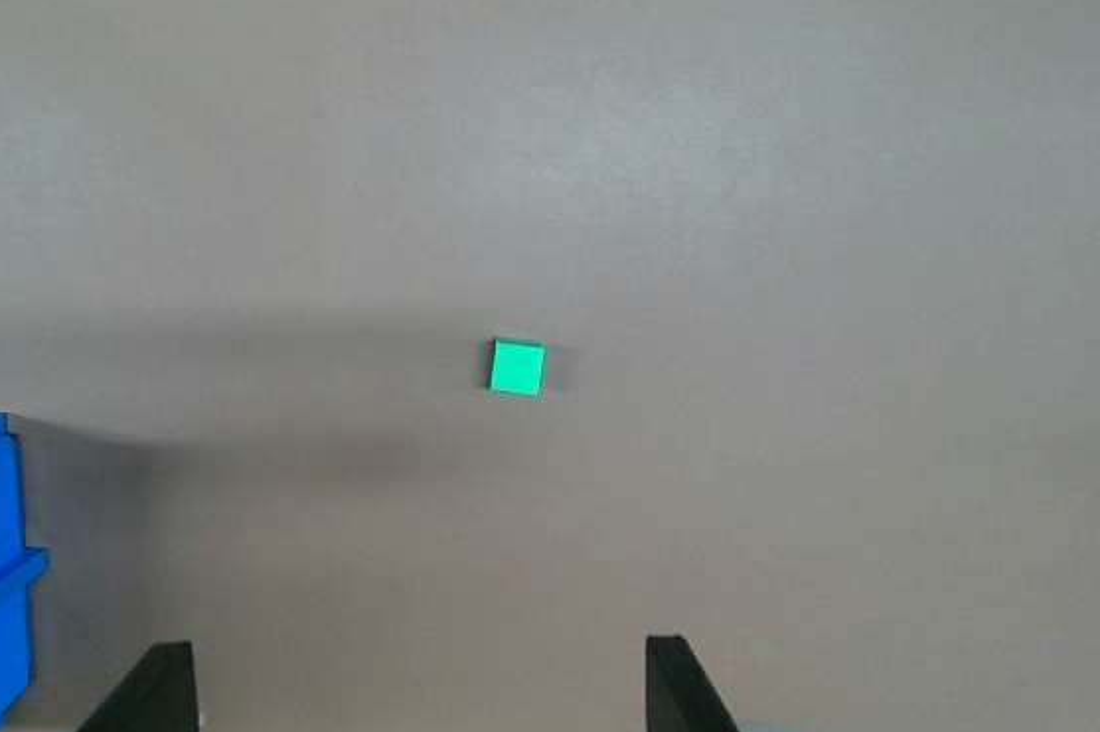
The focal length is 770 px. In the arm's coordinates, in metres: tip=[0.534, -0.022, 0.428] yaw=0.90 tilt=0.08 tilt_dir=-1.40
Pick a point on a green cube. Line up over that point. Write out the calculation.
Green cube: pixel (518, 360)
Spot straight below the gripper: (483, 353)
Gap right in the image: about 0.027 m
Gap up in the image: about 0.000 m
Image right, in the arm's axes = (cos(yaw), sin(yaw)) = (cos(0.90), sin(0.90)) = (0.622, 0.783)
Image up, in the arm's axes = (-sin(yaw), cos(yaw)) = (-0.783, 0.622)
Move = gap right * image right + gap up * image up = 0.027 * (0.622, 0.783) + 0.000 * (-0.783, 0.622) = (0.017, 0.021) m
Target = tip + move = (0.534, -0.022) + (0.017, 0.021) = (0.551, -0.001) m
Length of the move = sqrt(0.017^2 + 0.021^2) = 0.027 m
Lined up before moving (within 0.02 m)? 0.027 >= 0.02, so no
